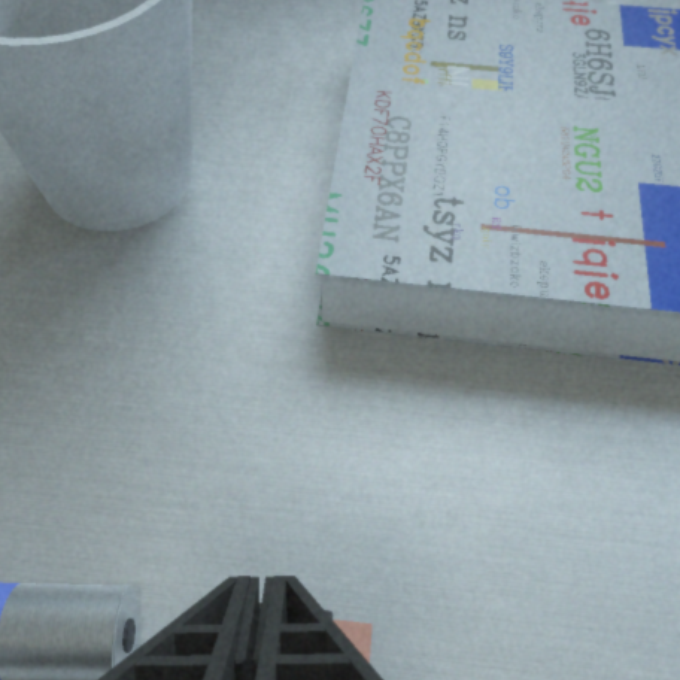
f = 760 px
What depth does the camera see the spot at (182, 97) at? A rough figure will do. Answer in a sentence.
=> In this image, the depth of the spot at (182, 97) is roughly 27 centimetres.
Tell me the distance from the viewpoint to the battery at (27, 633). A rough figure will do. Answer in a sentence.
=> The distance between the lens and the battery at (27, 633) is 19 centimetres.
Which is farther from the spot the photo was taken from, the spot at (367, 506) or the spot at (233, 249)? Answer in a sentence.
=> Of the spot at (367, 506) and the spot at (233, 249), the more distant from the viewpoint is the spot at (233, 249).
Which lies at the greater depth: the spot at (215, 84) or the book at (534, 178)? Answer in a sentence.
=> Looking at the spot at (215, 84) and the book at (534, 178), the one further back is the spot at (215, 84).
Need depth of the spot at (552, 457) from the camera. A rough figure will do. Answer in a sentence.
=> The camera sees the spot at (552, 457) at a depth of 25 centimetres.
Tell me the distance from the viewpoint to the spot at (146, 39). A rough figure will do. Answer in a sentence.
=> From the lens, the spot at (146, 39) is about 23 centimetres away.
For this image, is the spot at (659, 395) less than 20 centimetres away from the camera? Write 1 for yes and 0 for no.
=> 0
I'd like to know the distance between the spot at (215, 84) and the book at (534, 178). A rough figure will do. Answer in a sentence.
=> The book at (534, 178) lies at a distance from the spot at (215, 84) of about 15 centimetres.
